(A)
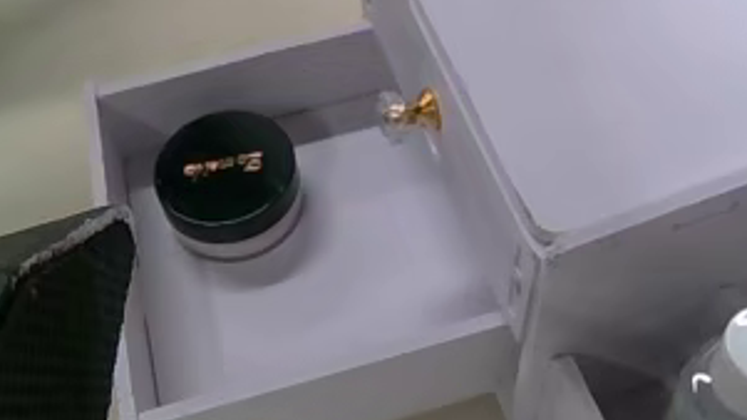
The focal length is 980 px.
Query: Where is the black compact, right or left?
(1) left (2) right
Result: (1) left
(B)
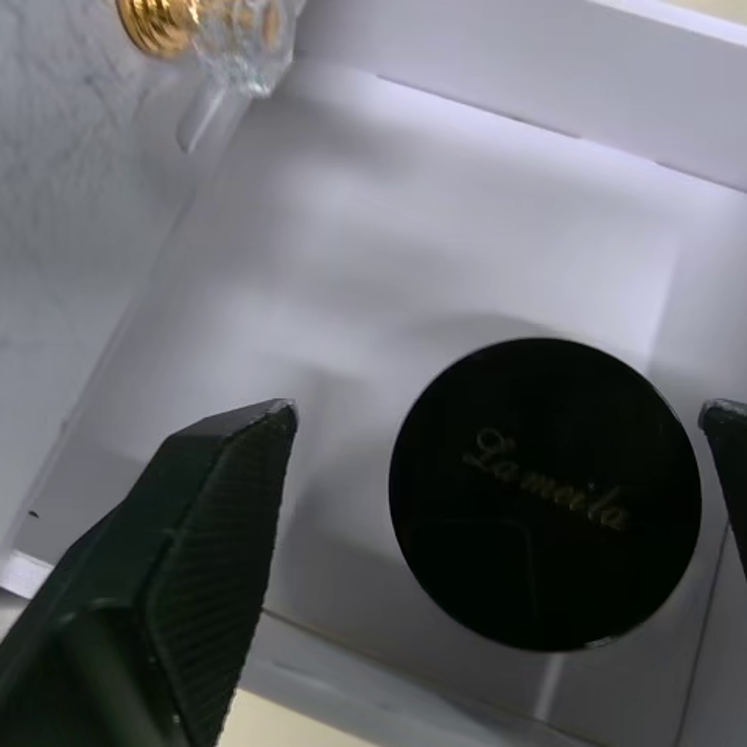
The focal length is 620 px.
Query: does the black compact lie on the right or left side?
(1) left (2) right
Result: (2) right
